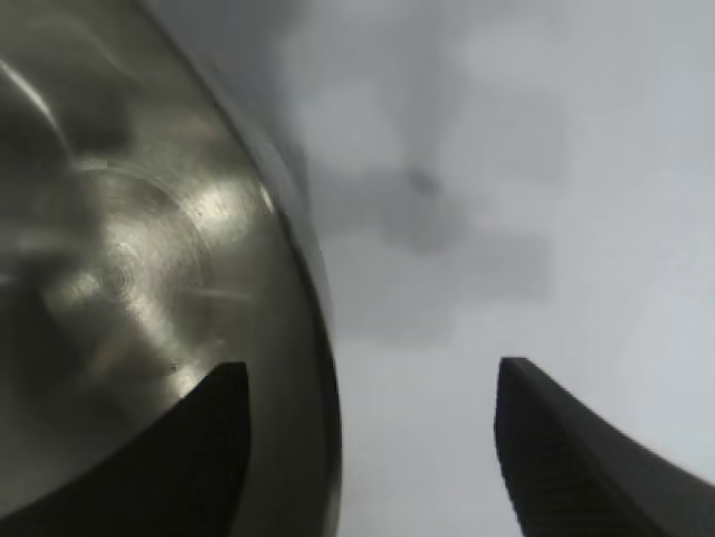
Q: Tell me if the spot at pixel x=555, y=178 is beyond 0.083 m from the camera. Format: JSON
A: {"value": true}
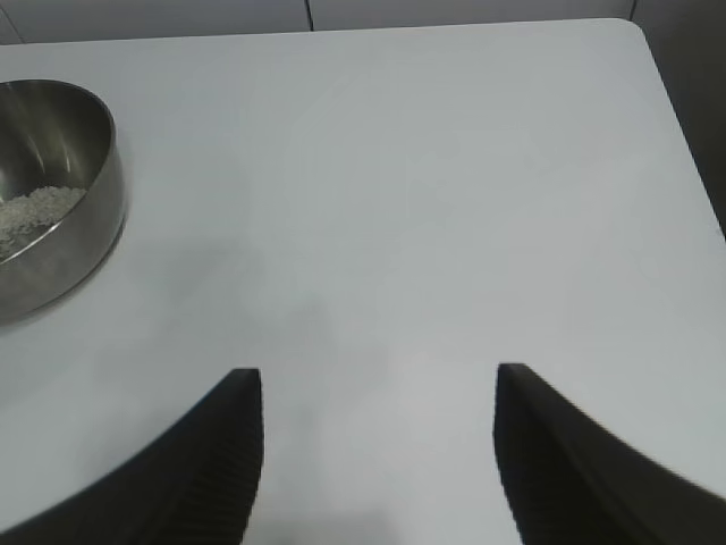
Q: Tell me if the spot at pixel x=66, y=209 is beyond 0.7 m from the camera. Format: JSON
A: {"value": false}
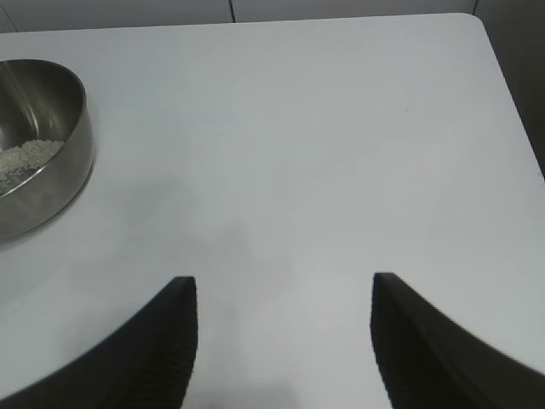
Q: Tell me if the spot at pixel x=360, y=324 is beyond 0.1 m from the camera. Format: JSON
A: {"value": true}
